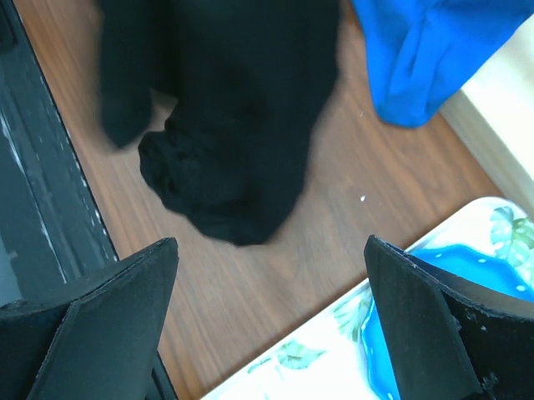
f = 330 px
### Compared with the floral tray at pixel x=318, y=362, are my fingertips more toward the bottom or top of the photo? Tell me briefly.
The fingertips are closer to the top edge than the floral tray at pixel x=318, y=362.

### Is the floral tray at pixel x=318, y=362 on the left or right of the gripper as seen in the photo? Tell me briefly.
Easy: right.

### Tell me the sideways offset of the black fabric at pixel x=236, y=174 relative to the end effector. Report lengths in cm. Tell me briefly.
3.9 centimeters to the left, approximately.

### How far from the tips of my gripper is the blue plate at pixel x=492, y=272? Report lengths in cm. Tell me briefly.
Close to 31.0 centimeters.

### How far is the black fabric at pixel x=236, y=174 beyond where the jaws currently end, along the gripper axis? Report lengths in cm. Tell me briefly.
Around 17.3 centimeters forward.

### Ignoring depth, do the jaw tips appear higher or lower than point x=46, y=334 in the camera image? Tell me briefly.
In the camera image, the jaw tips appear higher than point x=46, y=334.

